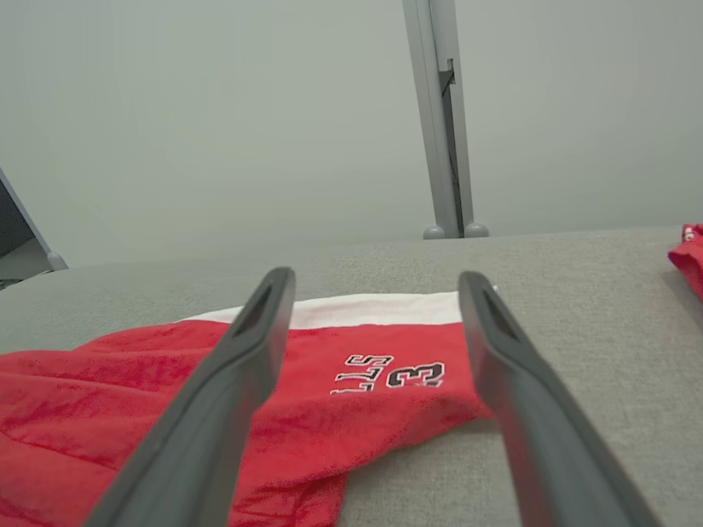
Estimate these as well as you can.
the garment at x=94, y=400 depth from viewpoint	0.237 metres.
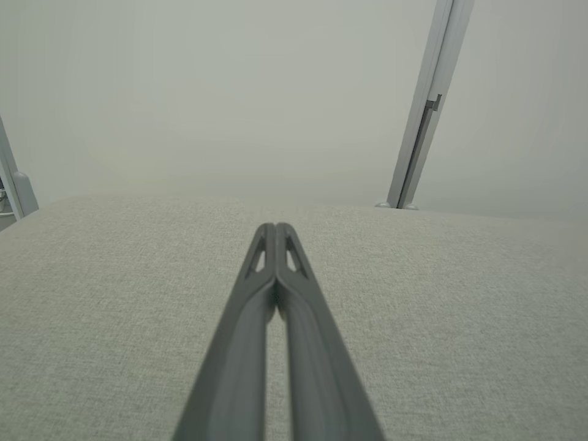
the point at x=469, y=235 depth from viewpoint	0.404 metres.
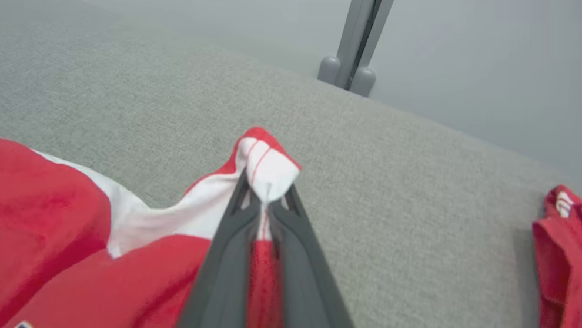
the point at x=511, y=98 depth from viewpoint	0.497 metres.
